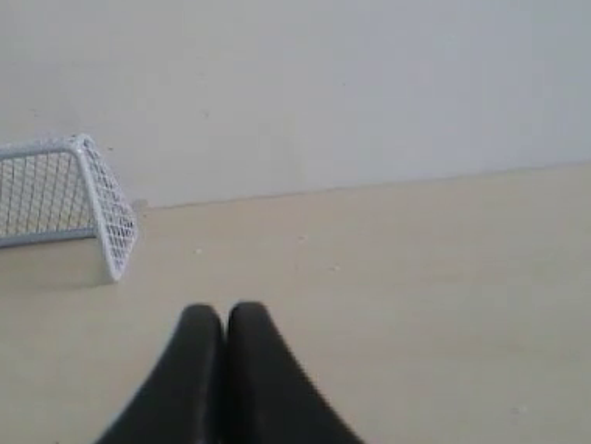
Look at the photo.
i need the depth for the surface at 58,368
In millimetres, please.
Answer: 527mm.
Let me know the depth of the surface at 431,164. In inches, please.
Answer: 27.1in.
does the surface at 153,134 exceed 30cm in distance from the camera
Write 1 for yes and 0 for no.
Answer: 1
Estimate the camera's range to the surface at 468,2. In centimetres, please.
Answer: 61.4cm.
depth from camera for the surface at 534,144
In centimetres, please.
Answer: 67.4cm.
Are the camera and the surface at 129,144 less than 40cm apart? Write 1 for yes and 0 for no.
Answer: 0
